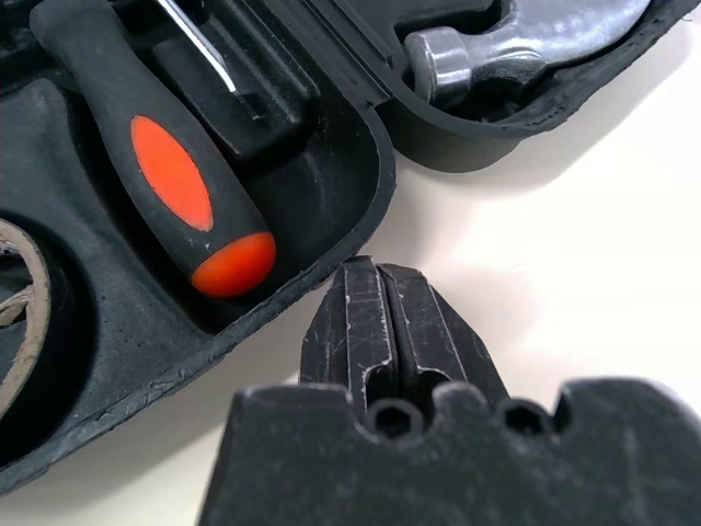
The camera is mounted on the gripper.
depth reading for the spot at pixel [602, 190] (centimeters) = 15
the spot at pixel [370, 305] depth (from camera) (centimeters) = 8
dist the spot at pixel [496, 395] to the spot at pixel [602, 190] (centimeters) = 12
